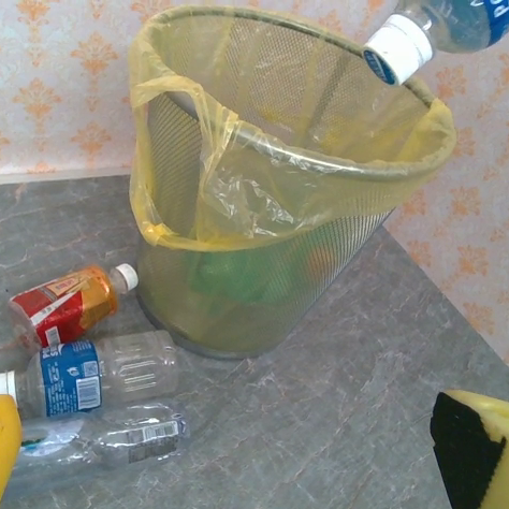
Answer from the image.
[request] To grab the red-orange bottle near [67, 304], should the operator jog the gripper to the left or right, as seen in the camera image?
[reply] Left.
[request] To bring the red-orange bottle near [67, 304] within the gripper's grasp, should the gripper travel toward the camera image's right side?
[reply] No.
